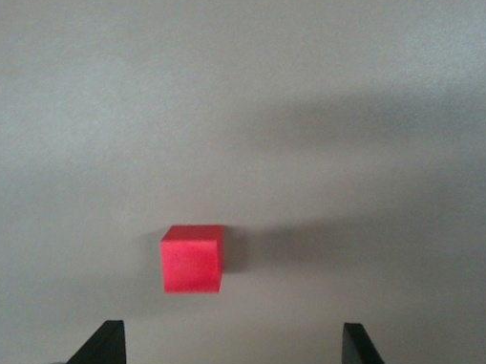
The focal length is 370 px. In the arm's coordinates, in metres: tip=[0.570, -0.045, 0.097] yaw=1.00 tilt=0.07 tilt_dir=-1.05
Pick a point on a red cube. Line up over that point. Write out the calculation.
Red cube: pixel (192, 258)
Where the gripper would land: (247, 274)
Error right in the image: about -0.029 m
Error up in the image: about 0.025 m
Image right, in the arm's axes = (cos(yaw), sin(yaw)) = (cos(1.00), sin(1.00)) = (0.540, 0.841)
Image up, in the arm's axes = (-sin(yaw), cos(yaw)) = (-0.841, 0.540)
Move = error right * image right + error up * image up = -0.029 * (0.540, 0.841) + 0.025 * (-0.841, 0.540) = (-0.037, -0.011) m
New position = tip + move = (0.570, -0.045) + (-0.037, -0.011) = (0.533, -0.056) m
Length of the move = sqrt((-0.037)^2 + (-0.011)^2) = 0.039 m
Already lined up (within 0.02 m)? 0.039 >= 0.02, so no
